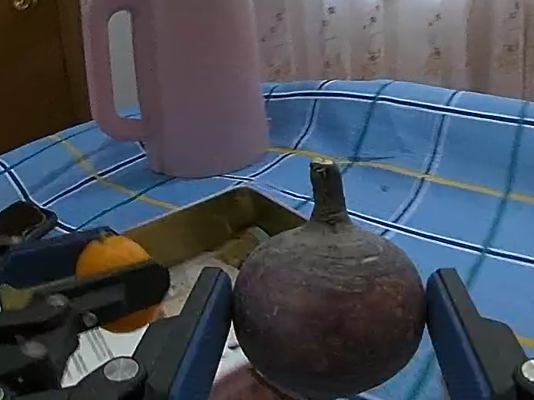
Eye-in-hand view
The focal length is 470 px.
How wide should I open the fingers to get around the beetroot located at (330, 305), in mm? Number only. 45
From where this photo was taken, how far away is the pink jug, in mm? Number only. 423
